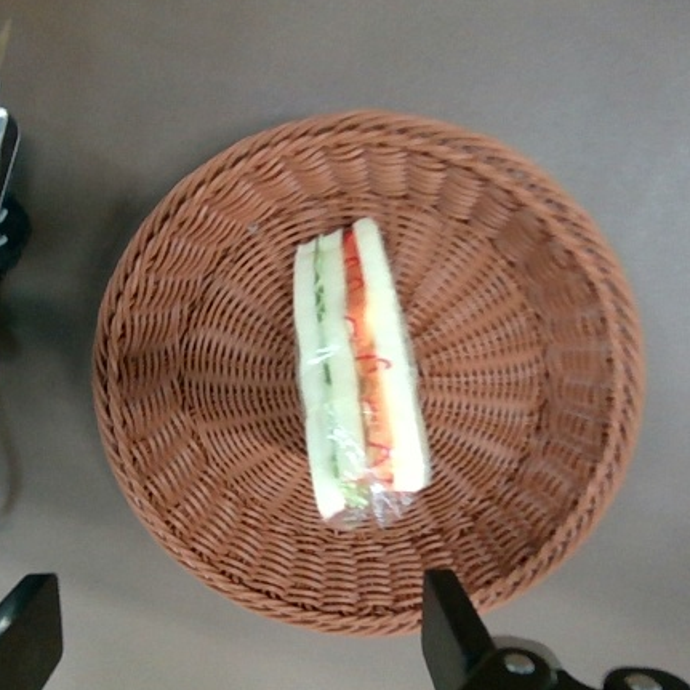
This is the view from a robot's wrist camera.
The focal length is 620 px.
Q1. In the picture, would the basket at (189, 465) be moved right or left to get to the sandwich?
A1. Right

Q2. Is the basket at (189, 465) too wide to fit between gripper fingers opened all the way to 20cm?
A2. Yep

